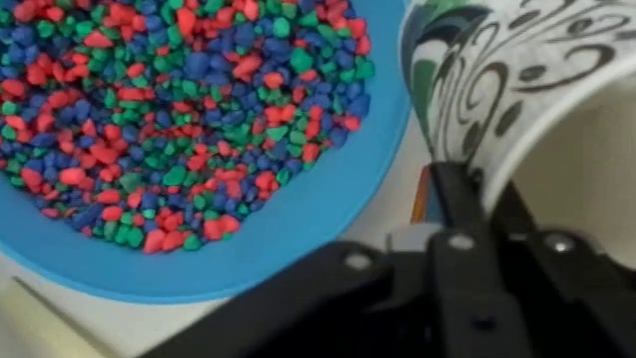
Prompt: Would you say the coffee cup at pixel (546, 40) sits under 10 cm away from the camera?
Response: No

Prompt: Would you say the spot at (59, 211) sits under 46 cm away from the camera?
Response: Yes

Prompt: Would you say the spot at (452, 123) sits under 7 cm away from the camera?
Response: No

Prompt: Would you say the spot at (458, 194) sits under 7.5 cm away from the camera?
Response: No

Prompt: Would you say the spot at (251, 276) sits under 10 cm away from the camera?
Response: No

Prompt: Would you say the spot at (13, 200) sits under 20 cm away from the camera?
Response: No

